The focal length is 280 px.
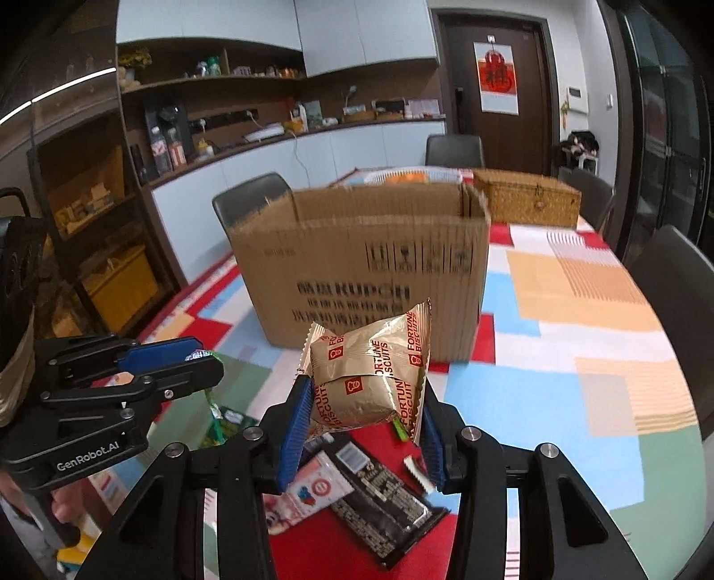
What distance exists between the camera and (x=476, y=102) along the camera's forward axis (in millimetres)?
1697

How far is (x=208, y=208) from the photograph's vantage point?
1.021 m

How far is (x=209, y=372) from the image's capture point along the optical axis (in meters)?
0.131

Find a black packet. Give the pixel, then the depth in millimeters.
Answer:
[379,495], 164 millimeters

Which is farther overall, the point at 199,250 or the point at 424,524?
the point at 199,250

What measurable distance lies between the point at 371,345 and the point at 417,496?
0.457 feet

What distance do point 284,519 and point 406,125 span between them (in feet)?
7.092

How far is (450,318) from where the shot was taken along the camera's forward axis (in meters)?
0.230

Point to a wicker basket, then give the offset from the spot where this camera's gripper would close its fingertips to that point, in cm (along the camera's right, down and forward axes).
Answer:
[527,201], offset (36.2, -26.7, 35.9)

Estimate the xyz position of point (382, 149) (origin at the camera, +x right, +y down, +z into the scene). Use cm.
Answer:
(16.2, -120.2, 184.4)

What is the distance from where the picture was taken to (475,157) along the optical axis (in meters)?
1.434

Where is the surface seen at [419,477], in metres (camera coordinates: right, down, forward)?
(0.044, 0.127, 0.174)

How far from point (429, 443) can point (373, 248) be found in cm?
15.8

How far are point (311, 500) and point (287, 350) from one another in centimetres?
18.9

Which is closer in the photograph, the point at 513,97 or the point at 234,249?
the point at 234,249

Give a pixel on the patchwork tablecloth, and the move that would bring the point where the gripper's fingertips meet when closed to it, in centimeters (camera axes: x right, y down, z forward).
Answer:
[558, 393], offset (19.6, 4.9, 8.4)

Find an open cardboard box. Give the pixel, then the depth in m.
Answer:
(366, 268), 0.220 m

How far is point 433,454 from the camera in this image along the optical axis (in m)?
0.071

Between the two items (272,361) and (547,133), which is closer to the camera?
(272,361)

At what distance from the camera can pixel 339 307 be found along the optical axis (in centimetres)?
25.4

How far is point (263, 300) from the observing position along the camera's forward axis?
0.903ft
